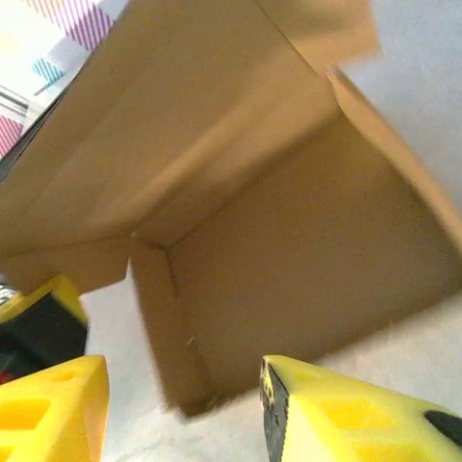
Q: Going 30 centimeters along the direction the fingers point: short of the box at pixel (211, 154) still? Answer yes or no.
A: no
Q: am I lined up on the box at pixel (211, 154) to within 0.9 centimeters
Answer yes or no.
A: no
